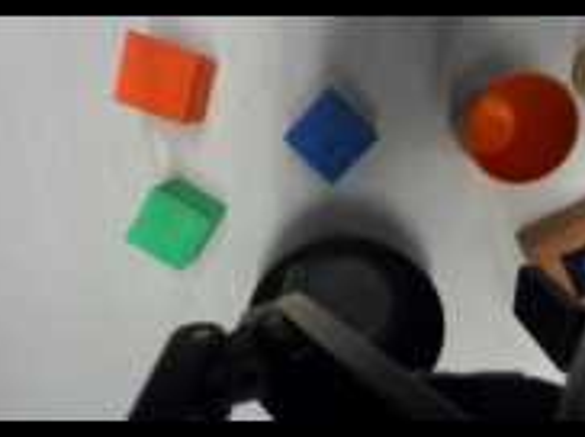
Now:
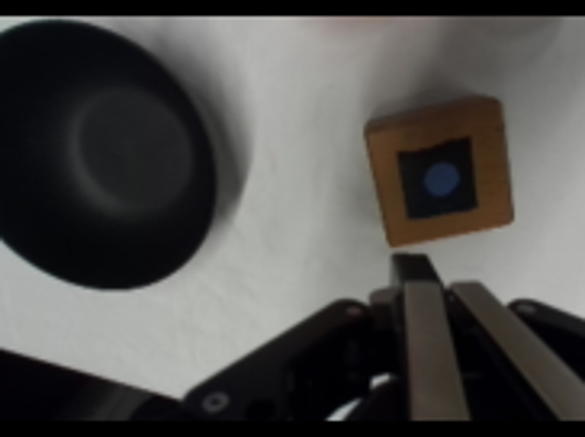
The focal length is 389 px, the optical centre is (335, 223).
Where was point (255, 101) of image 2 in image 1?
[428, 239]
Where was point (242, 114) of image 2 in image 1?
[420, 250]
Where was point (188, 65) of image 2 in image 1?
[375, 229]
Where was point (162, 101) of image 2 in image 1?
[360, 258]
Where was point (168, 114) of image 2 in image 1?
[366, 265]
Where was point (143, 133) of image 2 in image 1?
[348, 284]
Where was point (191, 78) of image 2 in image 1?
[378, 237]
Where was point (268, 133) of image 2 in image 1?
[441, 258]
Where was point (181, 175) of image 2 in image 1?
[381, 305]
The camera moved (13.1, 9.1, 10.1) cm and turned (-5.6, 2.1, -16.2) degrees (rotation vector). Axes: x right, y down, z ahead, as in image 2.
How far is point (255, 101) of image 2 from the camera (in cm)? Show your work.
In image 1: (428, 239)
Lens distortion: small
Without the rotation = (428, 239) rotated by (5.6, -2.1, 16.2) degrees = (410, 225)
Disparity in x = 410 - 255 = 155 px
Pixels from centre = 410 - 335 = 75 px
Depth = (focal length * move right - pixels from centre * move ahead) / disparity = (389 * 13.1 - 75 * 10.1) / 155 = (5095.9 - 757.5) / 155 = 4338.4 / 155 = 28.0 cm
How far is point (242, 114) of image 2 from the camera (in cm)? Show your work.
In image 1: (420, 250)
Lens distortion: small
Without the rotation = (420, 250) rotated by (5.6, -2.1, 16.2) degrees = (400, 233)
Disparity in x = 400 - 242 = 158 px
Pixels from centre = 400 - 335 = 65 px
Depth = (focal length * move right - pixels from centre * move ahead) / disparity = (389 * 13.1 - 65 * 10.1) / 158 = (5095.9 - 656.5) / 158 = 4439.4 / 158 = 28.1 cm
